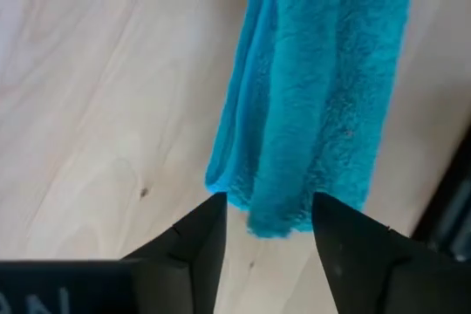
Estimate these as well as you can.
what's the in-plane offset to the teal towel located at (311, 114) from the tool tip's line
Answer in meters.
right: 0.017 and up: 0.033

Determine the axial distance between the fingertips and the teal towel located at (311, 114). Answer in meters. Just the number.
0.018

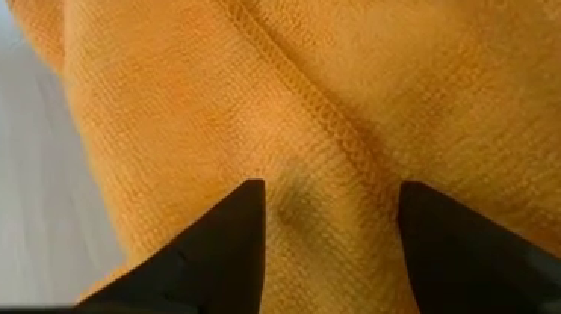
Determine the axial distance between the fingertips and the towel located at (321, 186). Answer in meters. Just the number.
0.008

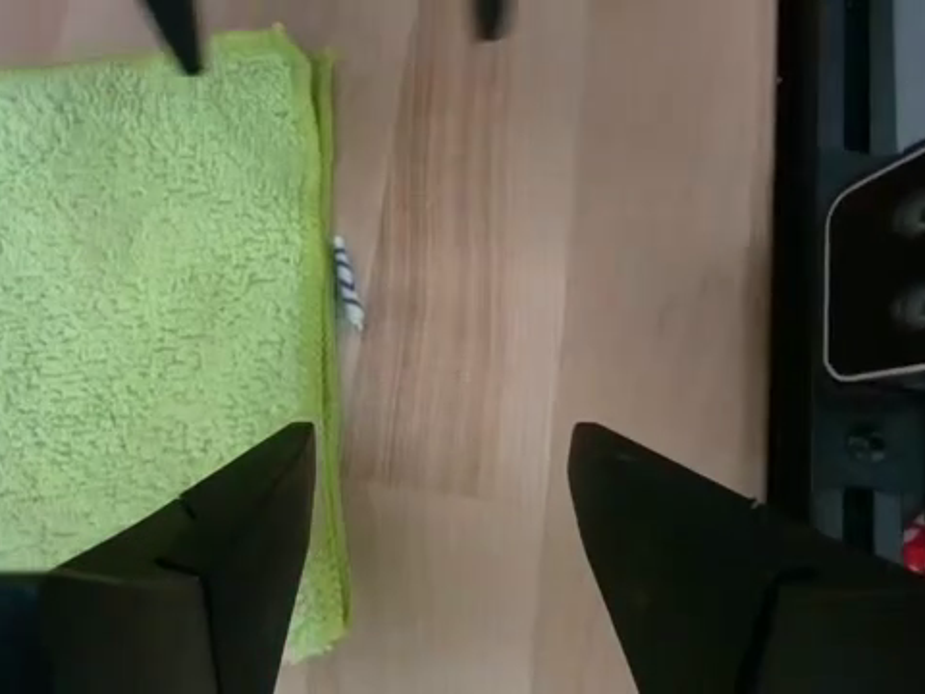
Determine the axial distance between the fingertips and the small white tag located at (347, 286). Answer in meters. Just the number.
0.049

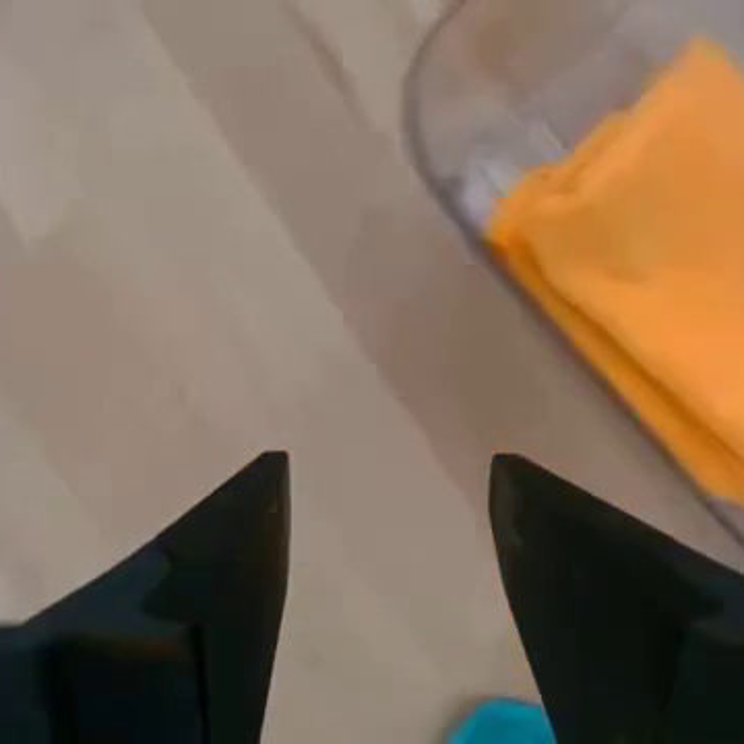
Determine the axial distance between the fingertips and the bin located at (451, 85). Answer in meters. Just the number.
0.176

